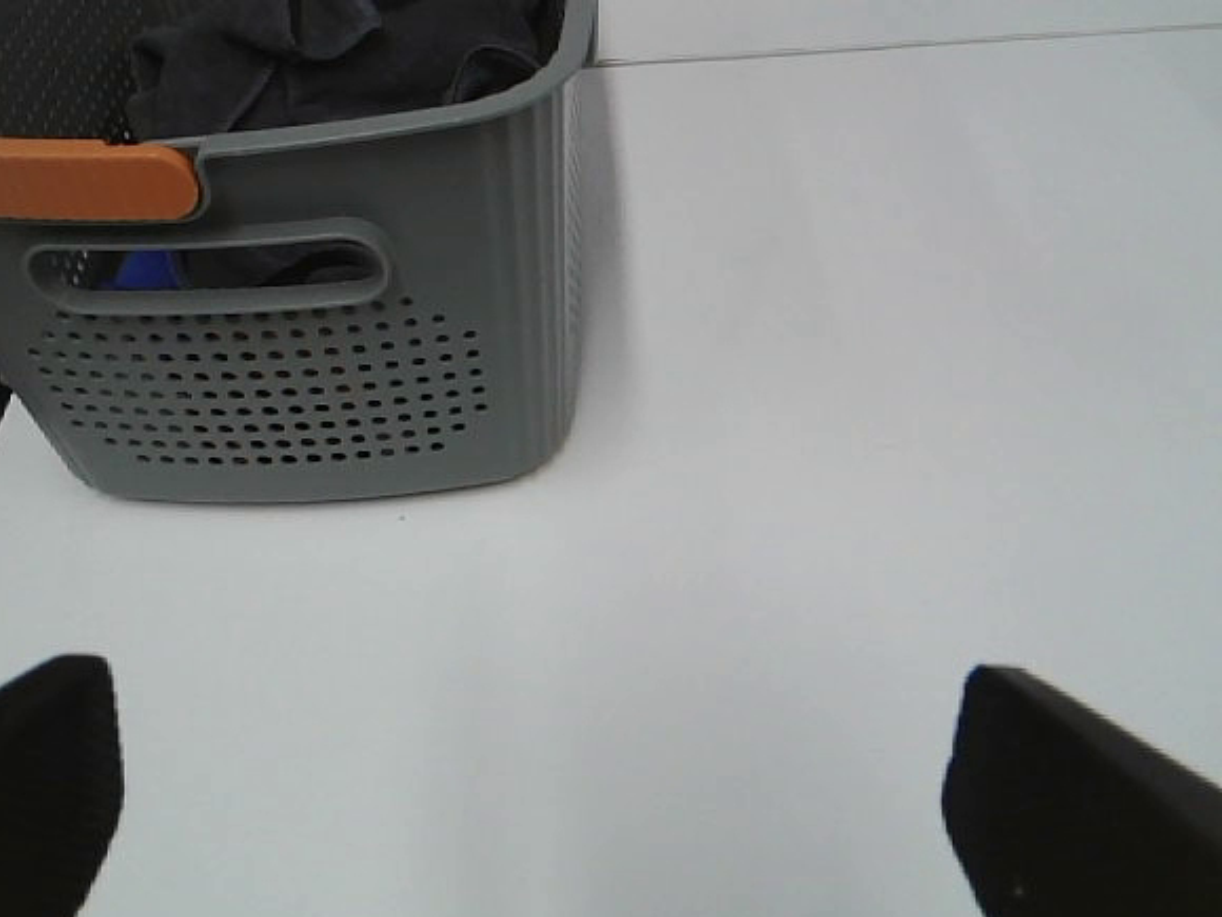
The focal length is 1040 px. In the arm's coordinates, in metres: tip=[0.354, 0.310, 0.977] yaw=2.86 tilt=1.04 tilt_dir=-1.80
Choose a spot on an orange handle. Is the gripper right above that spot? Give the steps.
Orange handle: at (43, 178)
Going straight down, the gripper lands: below the picture
Gap right in the picture ≈ -0.155 m
Gap up in the picture ≈ 0.212 m
Picture right, in the arm's axes = (cos(yaw), sin(yaw)) = (cos(2.86), sin(2.86)) = (-0.961, 0.278)
Picture up, in the arm's axes = (-sin(yaw), cos(yaw)) = (-0.278, -0.961)
Move = gap right × picture right + gap up × picture up = -0.155 × (-0.961, 0.278) + 0.212 × (-0.278, -0.961) = (0.090, -0.247) m
Goal = tip + move = (0.354, 0.310) + (0.090, -0.247) = (0.444, 0.063) m
Length of the move = √(0.090² + (-0.247)²) = 0.263 m
Lined up (within 0.02 m)? 0.263 ≥ 0.02, so no
